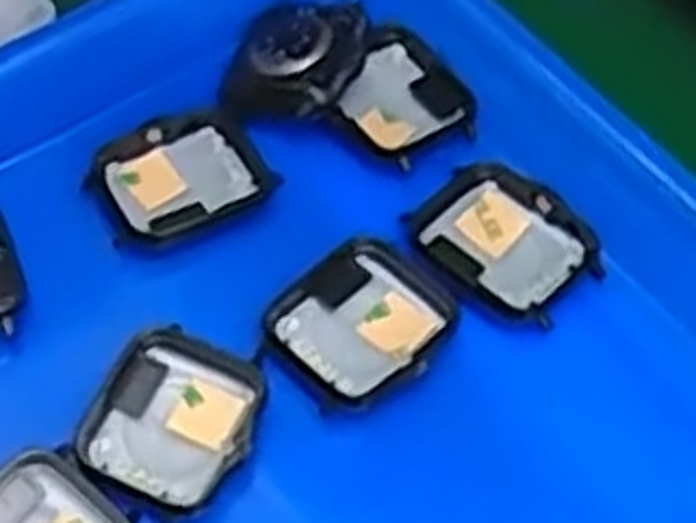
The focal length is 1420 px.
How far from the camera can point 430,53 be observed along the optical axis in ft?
1.355

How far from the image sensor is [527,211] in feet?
1.276

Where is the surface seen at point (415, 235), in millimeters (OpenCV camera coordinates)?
(18, -7, 382)

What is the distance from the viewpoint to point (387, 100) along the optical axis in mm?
412

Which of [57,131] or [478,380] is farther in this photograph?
[57,131]

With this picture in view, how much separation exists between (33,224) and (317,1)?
0.107m

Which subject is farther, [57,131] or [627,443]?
[57,131]

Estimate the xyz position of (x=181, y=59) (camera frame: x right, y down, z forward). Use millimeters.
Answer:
(-49, -59, 410)

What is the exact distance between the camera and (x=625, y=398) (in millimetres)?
362

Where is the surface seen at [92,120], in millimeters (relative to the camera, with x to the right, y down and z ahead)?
(-73, -40, 399)

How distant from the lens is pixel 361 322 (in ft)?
1.206

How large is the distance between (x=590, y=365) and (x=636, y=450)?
0.024 meters

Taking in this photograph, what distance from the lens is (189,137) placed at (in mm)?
392

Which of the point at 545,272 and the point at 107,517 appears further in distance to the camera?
the point at 545,272

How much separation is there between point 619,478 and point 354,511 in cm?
6.6

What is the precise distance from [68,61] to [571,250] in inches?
5.79

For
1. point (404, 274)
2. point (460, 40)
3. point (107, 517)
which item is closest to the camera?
point (107, 517)

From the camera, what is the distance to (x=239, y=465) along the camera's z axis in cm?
33.5

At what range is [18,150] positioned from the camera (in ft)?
1.280

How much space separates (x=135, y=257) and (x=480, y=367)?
0.313 ft

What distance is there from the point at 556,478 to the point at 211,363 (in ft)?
0.290

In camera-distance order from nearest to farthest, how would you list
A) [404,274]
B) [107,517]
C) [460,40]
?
[107,517] < [404,274] < [460,40]

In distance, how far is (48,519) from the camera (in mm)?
327
